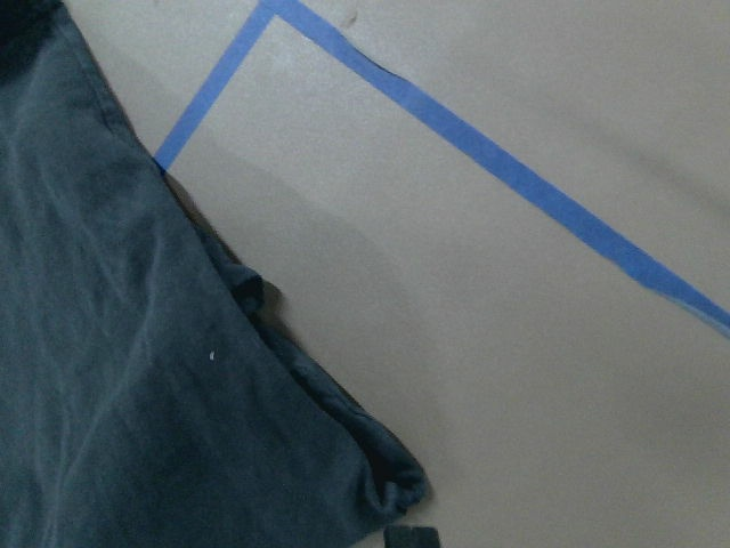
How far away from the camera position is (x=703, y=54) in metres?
0.183

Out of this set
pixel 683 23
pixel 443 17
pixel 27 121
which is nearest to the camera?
pixel 683 23

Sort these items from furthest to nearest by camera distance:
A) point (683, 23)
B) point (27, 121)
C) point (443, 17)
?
1. point (27, 121)
2. point (443, 17)
3. point (683, 23)

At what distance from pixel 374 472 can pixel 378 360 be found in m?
0.042

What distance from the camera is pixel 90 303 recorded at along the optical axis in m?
0.224

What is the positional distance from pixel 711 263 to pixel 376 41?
150 millimetres

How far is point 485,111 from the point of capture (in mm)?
203

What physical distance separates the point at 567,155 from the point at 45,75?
0.767 feet

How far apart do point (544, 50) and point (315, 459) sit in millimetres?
176

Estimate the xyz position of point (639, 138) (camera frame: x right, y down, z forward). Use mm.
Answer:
(97, -48, 188)

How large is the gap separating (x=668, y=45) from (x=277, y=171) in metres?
0.155

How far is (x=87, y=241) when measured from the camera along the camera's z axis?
0.728ft

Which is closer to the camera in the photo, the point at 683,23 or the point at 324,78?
the point at 683,23

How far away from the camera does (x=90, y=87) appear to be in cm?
24.4

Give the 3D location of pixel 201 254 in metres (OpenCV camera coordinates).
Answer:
(-0.063, -0.007, 0.201)

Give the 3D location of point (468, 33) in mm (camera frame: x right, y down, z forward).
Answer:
(40, -93, 206)

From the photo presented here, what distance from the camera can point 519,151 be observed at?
19.9 centimetres

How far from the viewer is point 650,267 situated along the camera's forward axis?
0.185 m

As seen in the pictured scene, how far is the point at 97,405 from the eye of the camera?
220mm

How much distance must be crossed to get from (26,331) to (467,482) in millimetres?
210

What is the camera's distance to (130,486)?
0.201m

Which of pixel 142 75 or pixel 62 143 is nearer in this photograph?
pixel 62 143

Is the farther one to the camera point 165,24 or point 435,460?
point 165,24
